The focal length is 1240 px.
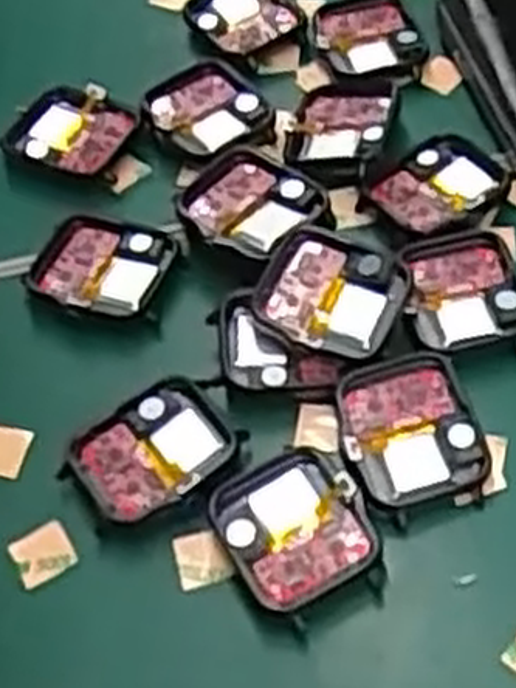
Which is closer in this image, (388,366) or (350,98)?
(388,366)

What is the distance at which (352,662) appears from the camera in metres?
0.330

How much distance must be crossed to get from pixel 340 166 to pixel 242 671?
0.545 feet

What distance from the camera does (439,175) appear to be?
1.331 ft

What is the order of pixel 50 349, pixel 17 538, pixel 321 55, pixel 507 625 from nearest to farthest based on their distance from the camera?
pixel 507 625 → pixel 17 538 → pixel 50 349 → pixel 321 55

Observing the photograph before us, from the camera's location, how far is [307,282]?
0.378 meters

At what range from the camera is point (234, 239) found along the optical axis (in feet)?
1.290

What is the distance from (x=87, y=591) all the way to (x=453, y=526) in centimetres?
10.2

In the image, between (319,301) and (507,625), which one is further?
(319,301)

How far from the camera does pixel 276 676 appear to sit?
0.331 metres

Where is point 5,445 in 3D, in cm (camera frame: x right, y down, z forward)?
(-7.4, 2.9, 37.8)

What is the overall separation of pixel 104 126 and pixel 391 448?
0.544ft

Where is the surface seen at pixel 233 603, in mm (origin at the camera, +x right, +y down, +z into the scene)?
(-6, 69, 342)

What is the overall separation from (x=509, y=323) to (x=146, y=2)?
0.213m

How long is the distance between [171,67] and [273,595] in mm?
212

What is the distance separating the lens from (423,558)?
342 millimetres

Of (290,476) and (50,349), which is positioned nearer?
(290,476)

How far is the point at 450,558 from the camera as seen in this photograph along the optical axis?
34.1 cm

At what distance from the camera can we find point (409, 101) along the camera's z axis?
439 millimetres

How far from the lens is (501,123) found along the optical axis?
1.395ft

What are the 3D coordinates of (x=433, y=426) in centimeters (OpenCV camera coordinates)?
(5.0, 2.3, 35.4)

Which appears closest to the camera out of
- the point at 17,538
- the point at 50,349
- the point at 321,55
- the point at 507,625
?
the point at 507,625

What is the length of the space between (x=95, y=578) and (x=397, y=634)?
0.084 m
